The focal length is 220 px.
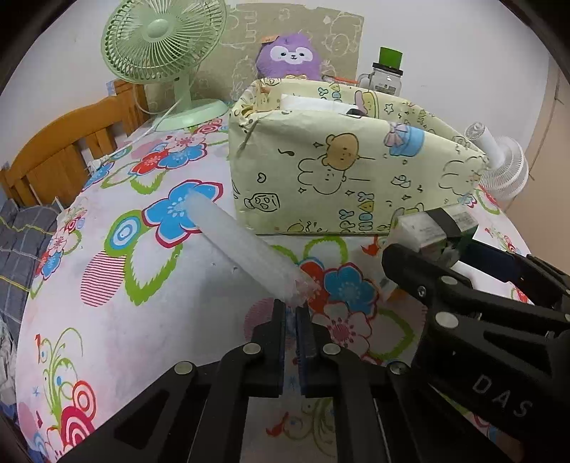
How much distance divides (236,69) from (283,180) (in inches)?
19.92

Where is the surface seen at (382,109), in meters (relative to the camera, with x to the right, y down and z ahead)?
(0.117, -0.171, 0.211)

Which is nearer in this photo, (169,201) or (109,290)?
(109,290)

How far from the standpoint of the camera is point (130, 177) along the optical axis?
0.233m

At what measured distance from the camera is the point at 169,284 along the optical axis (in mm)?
145

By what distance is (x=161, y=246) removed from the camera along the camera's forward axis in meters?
0.166

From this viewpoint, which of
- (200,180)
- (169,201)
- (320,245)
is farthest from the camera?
(200,180)

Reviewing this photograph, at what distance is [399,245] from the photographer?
0.331 ft

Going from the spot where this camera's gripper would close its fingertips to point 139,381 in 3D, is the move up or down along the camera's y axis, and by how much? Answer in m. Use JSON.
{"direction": "down", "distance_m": 0.051}

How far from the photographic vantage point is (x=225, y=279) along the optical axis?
0.150 meters

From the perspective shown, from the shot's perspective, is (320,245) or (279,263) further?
(320,245)

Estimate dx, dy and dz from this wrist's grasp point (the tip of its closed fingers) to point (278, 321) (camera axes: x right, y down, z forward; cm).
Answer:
(-0.4, -0.2, -3.4)

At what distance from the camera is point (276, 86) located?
0.191m

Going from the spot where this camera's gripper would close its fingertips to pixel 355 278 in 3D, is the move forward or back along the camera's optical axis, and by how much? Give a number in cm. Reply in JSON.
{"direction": "forward", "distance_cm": 2.5}

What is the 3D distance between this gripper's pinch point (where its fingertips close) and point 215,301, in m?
0.049

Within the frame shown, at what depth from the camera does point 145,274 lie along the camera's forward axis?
148 mm

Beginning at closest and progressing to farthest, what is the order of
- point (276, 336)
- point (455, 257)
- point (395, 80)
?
point (276, 336) < point (455, 257) < point (395, 80)

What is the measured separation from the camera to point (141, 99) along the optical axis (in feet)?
1.235

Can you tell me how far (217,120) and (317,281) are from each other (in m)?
0.374

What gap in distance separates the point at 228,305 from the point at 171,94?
0.588m

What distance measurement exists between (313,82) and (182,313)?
257 millimetres

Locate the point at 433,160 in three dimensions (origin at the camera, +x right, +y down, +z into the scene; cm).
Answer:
(9.5, -5.8, 11.1)

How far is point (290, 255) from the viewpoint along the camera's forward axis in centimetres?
16.5

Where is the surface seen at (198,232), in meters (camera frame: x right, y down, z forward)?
(-0.075, -0.014, 0.176)

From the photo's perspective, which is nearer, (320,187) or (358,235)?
(320,187)

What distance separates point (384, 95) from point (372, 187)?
174mm

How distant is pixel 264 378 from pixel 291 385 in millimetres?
58
